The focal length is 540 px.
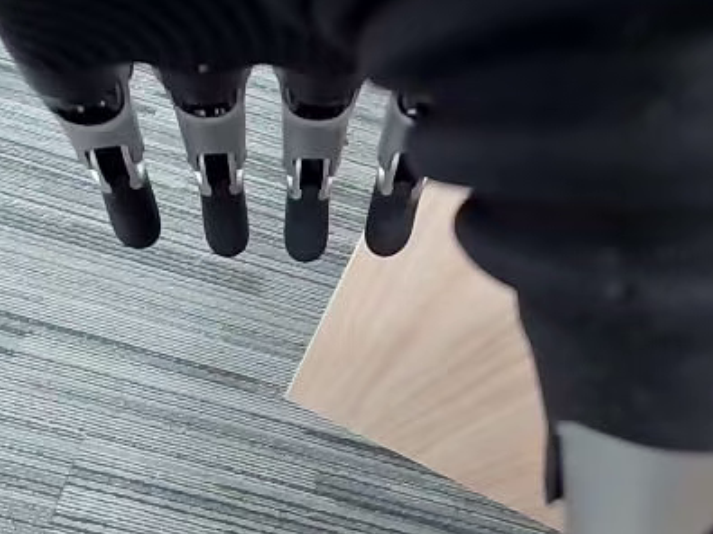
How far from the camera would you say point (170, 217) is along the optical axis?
24.96 inches

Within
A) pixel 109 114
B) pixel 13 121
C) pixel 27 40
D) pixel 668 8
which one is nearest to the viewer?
pixel 668 8

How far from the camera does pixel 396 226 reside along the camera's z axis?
16.2 cm

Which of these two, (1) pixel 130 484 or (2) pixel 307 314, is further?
(2) pixel 307 314

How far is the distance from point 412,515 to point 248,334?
0.250 metres

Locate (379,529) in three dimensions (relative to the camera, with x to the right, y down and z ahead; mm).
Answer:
(24, 251, 501)

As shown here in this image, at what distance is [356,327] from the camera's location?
0.361 meters

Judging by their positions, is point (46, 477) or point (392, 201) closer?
point (392, 201)

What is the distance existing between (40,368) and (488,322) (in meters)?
0.426

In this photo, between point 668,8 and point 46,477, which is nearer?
point 668,8

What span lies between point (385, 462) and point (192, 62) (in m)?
0.518

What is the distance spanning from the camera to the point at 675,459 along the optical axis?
5.5cm

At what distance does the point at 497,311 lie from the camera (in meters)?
0.303

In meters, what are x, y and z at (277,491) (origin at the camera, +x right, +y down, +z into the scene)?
(-0.074, 0.214, 0.495)

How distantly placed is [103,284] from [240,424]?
214mm

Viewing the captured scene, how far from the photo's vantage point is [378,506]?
513 millimetres

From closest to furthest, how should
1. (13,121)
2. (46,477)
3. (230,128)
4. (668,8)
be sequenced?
(668,8) → (230,128) → (46,477) → (13,121)

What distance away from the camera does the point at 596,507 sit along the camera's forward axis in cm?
6.2

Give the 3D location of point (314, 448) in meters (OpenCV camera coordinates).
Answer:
(-0.040, 0.181, 0.528)

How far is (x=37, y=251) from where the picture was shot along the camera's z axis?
1.846 feet

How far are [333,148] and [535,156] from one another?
0.108 meters

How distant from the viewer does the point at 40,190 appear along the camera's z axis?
60.6 cm

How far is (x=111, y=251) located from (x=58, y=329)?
107 mm
